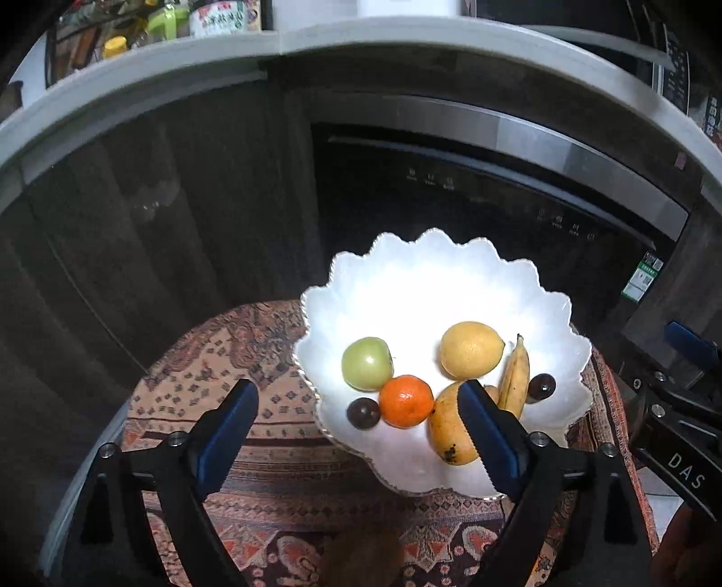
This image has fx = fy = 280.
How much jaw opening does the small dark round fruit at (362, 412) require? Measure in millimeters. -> about 27 millimeters
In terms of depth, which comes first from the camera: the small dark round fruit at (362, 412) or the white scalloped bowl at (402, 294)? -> the small dark round fruit
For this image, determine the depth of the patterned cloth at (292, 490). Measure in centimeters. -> about 19.6 centimeters
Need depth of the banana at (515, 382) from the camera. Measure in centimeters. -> about 22.1 centimeters
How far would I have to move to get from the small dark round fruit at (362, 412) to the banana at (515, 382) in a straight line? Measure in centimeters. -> about 14.4 centimeters
